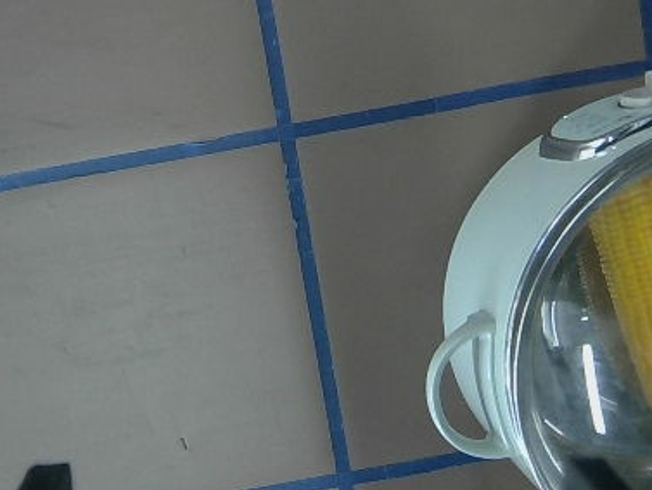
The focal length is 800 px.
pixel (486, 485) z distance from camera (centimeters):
56.7
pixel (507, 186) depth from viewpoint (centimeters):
46.8
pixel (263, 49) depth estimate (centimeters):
50.1
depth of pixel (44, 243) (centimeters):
50.8
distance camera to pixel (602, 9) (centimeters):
51.8
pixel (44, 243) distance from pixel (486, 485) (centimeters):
33.9
